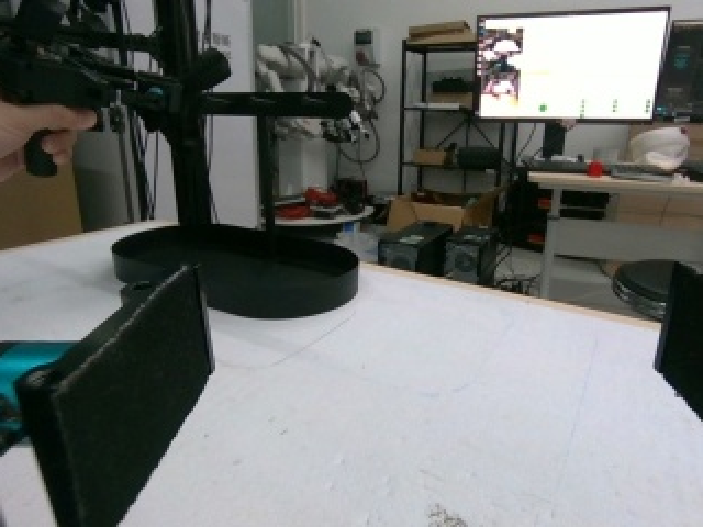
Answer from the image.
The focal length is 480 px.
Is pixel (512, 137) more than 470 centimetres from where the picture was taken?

no

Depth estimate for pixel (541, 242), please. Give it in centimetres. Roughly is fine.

278 centimetres

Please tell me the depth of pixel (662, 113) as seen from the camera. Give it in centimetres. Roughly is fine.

155 centimetres

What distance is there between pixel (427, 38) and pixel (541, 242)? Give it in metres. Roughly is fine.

1.44 metres

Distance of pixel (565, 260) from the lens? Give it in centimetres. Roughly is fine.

276 centimetres

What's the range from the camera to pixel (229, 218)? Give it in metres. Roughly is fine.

2.80 metres

